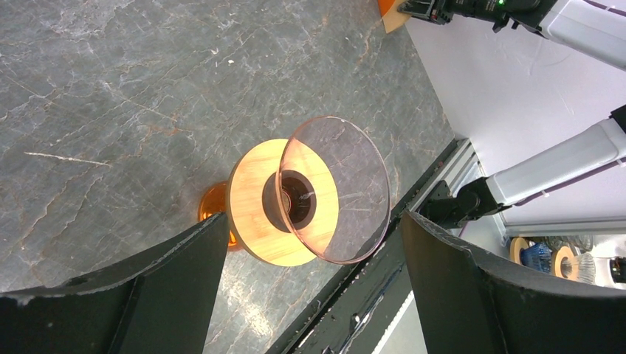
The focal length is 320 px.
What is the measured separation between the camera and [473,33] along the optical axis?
73.2 cm

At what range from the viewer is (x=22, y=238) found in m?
0.283

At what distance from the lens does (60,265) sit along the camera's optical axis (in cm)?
29.6

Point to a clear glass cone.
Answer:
[339, 184]

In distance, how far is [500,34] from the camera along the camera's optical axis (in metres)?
0.701

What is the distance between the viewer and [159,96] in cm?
37.8

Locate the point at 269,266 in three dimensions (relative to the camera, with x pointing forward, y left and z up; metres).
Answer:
(0.431, 0.065, -0.120)

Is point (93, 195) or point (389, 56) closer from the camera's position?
point (93, 195)

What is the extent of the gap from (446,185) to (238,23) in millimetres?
551

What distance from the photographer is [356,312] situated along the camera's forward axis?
51.1 centimetres

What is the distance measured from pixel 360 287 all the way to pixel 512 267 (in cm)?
47.1

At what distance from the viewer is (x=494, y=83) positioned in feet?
2.486

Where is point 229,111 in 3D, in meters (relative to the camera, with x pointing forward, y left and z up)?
(0.432, 0.120, 0.090)

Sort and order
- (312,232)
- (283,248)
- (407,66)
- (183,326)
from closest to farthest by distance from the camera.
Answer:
(183,326), (283,248), (312,232), (407,66)

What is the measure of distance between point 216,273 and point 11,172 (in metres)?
0.286

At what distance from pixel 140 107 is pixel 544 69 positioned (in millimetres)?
778

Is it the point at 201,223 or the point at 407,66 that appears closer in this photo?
the point at 201,223

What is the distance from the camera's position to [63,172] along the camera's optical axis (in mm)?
309
